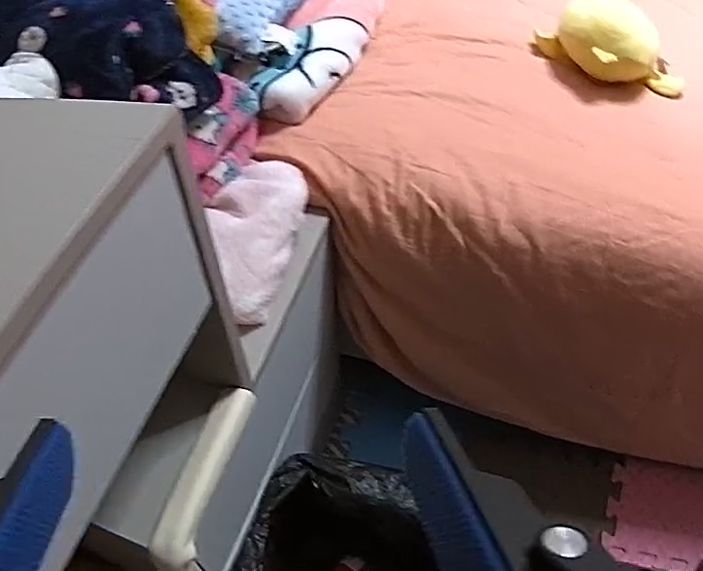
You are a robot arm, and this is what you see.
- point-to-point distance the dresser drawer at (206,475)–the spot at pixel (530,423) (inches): 22.6
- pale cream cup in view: No
